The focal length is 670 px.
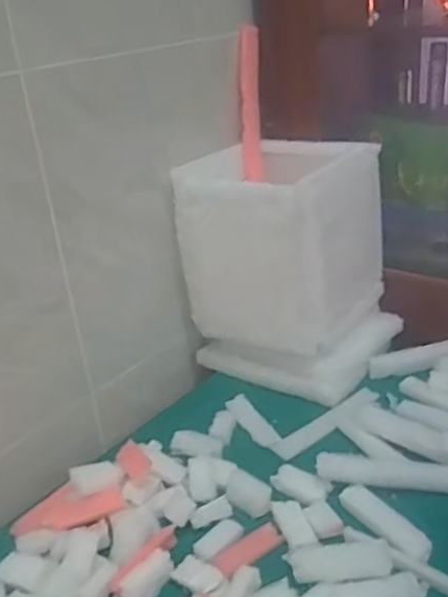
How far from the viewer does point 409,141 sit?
39.33 inches

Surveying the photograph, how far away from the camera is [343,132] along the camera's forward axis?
1.06m

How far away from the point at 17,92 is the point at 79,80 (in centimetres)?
7.4

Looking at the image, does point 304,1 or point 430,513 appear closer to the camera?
point 430,513

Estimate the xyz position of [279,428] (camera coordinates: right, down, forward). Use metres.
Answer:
(0.074, 0.170, 0.869)

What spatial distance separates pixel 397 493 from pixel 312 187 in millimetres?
370

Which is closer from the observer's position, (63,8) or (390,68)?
(63,8)

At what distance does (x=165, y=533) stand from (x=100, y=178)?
0.41m

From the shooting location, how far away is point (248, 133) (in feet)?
3.25

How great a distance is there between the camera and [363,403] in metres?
0.81

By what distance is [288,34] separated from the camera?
0.93m

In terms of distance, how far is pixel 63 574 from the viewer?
65.2 cm

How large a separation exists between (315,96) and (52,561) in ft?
2.23

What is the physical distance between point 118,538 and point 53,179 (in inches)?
15.68

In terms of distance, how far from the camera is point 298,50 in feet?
3.05

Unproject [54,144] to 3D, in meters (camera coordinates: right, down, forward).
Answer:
(-0.186, -0.172, 0.769)

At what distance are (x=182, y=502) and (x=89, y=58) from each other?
0.50 m

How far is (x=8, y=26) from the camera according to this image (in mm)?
701

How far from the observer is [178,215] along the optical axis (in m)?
0.91

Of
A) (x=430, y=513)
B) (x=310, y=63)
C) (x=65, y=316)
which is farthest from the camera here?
(x=310, y=63)

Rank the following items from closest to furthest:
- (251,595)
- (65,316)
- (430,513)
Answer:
(251,595) → (430,513) → (65,316)

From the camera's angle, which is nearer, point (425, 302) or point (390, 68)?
point (425, 302)

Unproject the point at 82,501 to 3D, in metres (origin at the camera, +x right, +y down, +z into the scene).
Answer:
(-0.150, 0.218, 0.735)
